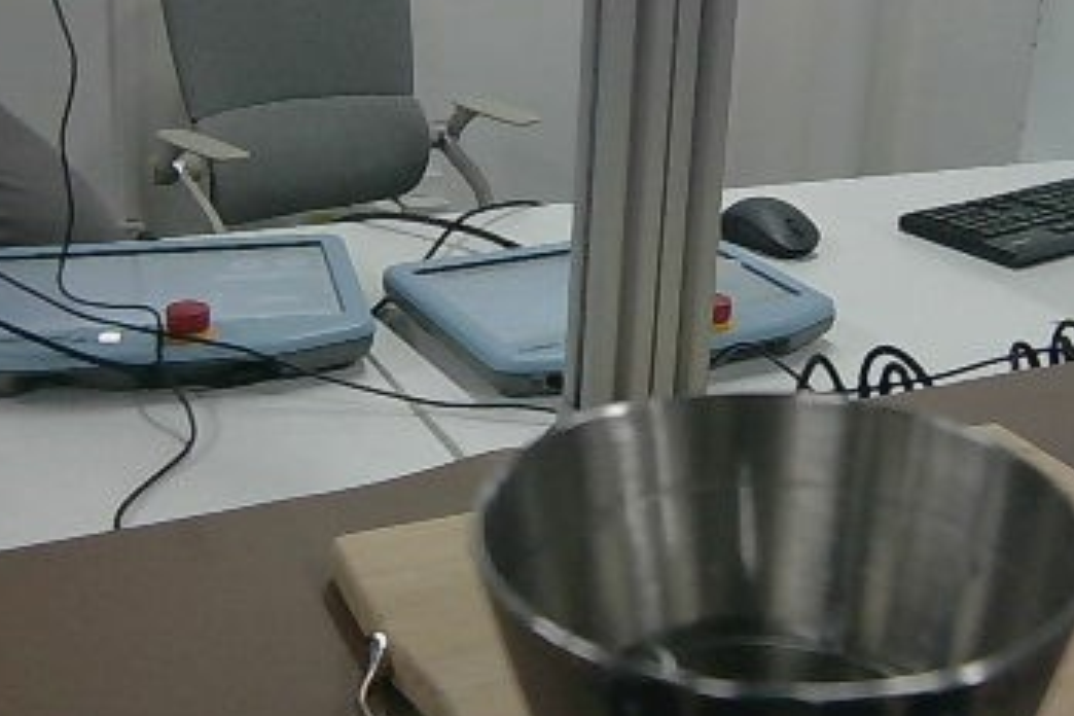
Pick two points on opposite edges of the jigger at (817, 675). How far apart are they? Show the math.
Real size ≈ 3.8 cm
Endpoints: (516, 675), (1050, 675)
Apparent size = 1050 - 516 = 534 px
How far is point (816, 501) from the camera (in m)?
0.135
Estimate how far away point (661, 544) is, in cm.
13.4
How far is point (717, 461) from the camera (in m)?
0.135
